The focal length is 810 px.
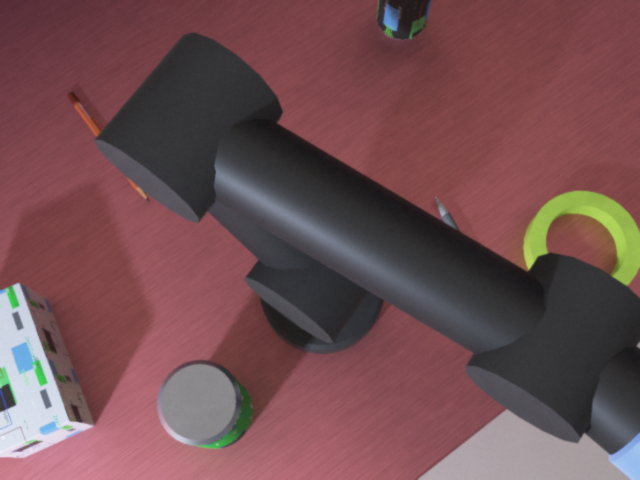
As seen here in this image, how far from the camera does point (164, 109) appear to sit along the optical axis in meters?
0.514

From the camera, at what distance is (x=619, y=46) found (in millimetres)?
845

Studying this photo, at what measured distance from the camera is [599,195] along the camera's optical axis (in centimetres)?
77.5

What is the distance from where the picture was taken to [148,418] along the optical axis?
29.18 inches

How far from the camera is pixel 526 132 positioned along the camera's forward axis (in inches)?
32.23

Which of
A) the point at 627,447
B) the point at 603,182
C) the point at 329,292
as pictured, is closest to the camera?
the point at 627,447

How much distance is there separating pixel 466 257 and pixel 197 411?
24.5 cm

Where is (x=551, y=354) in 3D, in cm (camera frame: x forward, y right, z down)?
(51.1, 14.7, 7.3)

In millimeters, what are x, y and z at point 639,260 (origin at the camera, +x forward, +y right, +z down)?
(758, 301, 19)

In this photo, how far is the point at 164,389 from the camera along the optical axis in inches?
24.72

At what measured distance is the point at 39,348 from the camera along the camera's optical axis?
682 mm

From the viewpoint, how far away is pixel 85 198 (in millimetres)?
799

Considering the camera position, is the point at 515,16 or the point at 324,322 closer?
the point at 324,322

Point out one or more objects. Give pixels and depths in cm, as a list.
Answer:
- can (204,405): 62.5 cm

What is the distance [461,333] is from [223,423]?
20.5 cm

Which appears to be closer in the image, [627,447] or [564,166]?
[627,447]

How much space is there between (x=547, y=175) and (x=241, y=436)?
39.2 centimetres

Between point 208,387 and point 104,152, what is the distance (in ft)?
0.657
